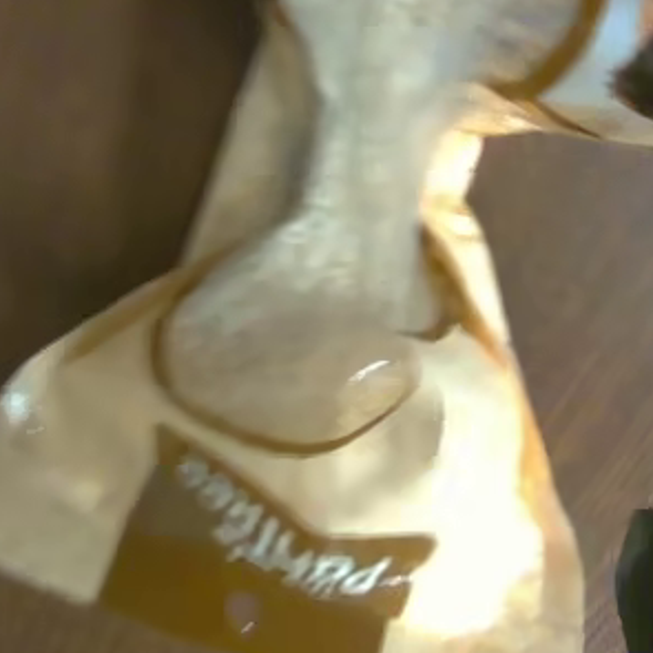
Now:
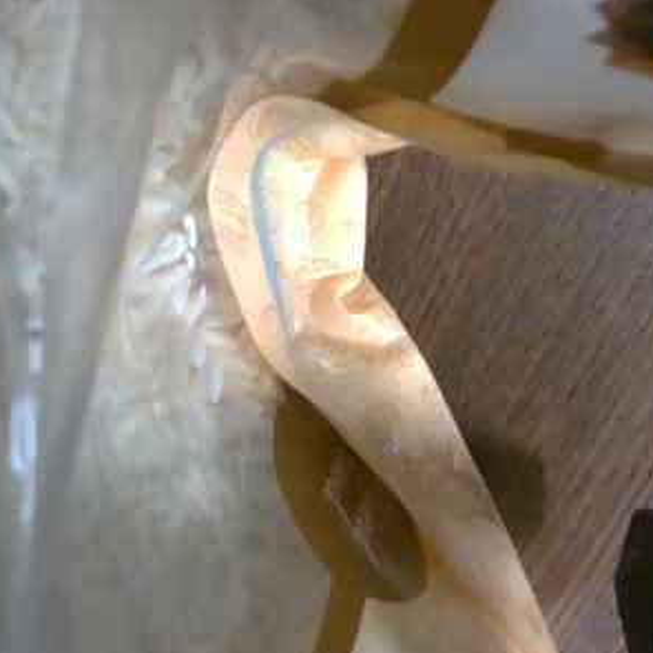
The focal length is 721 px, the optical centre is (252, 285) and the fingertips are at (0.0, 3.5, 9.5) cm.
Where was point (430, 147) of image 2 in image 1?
[541, 129]
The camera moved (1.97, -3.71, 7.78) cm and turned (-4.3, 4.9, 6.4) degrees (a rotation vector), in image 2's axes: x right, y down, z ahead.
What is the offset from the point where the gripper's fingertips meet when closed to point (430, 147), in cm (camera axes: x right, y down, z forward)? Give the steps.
Match in image 1: (541, 129)
Lens distortion: small
Without the rotation = (541, 129) rotated by (4.3, -4.9, -6.4) degrees = (455, 49)
Shift in y = 49 − 147 = -98 px
Pixels from centre = 49 − 285 = -236 px
Depth = (focal length × move down − pixels from centre × move ahead) / shift = (721 × (-3.71) − (-236) × 7.78) / (-98) = (-2674.91 − (-1836.08)) / (-98) = -838.83 / (-98) = 8.6 cm
Right of the camera = (x − centre x) × depth / focal length = (430 − 252) × 8.6 / 721 = 2.1 cm
Down from the camera = (y − centre y) × depth / focal length = (147 − 285) × 8.6 / 721 = -1.6 cm
From the fingertips = (right, down, depth) − fingertips = (2.1, -1.6, 8.6) − (0.0, 3.5, 9.5) = (2.1, -5.1, -0.9) cm
Would the fingertips close on that exact spot? no
